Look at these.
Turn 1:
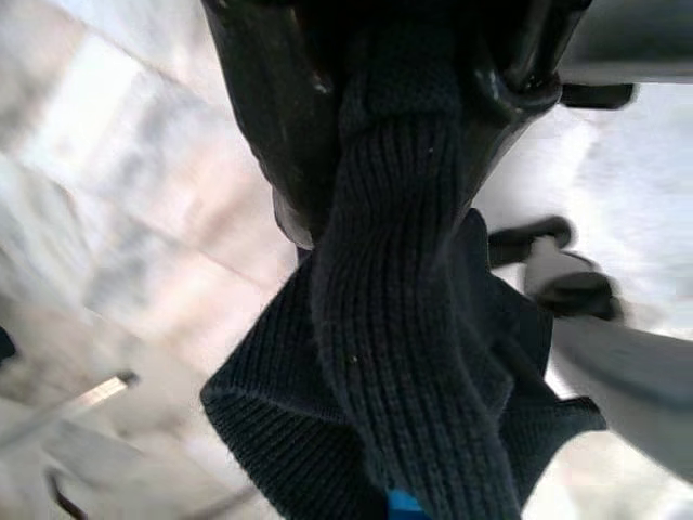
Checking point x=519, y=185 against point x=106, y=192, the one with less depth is point x=519, y=185.
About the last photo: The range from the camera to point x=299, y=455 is 2.9 inches.
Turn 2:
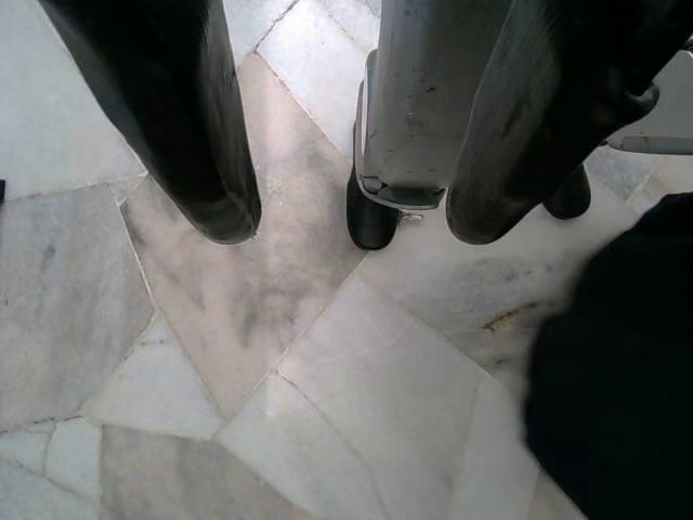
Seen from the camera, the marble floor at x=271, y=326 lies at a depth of 23.5 inches.
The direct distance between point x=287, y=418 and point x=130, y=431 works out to 8.5 inches.
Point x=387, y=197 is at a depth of 16.7 inches.
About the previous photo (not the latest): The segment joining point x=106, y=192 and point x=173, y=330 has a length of 12.2 inches.
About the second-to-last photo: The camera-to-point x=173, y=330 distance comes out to 36.2 inches.
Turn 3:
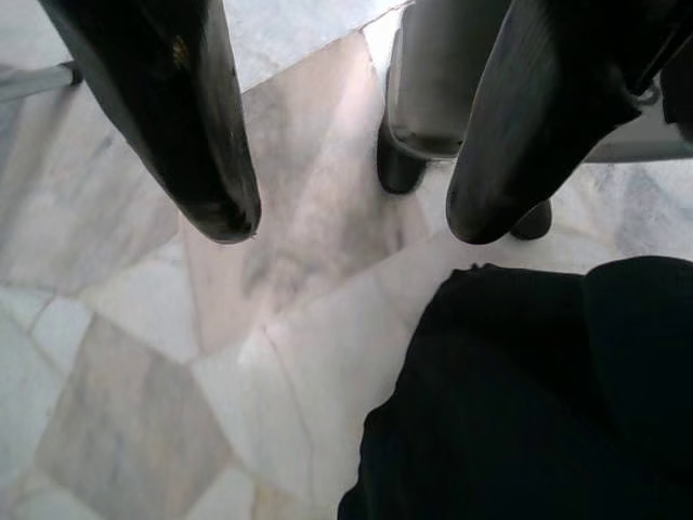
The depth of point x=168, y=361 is 24.6 inches.
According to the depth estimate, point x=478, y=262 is 23.8 inches from the camera.
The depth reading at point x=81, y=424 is 24.7 inches.
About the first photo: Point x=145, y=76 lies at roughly 29.6 inches from the camera.
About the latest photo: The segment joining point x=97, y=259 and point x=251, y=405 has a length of 12.2 inches.
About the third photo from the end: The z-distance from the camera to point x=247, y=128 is 2.6 inches.
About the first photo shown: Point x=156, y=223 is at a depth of 33.0 inches.
